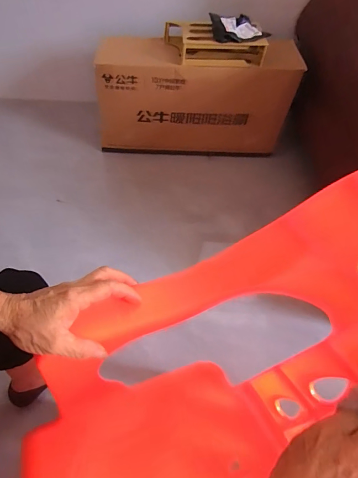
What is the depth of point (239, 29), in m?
0.97
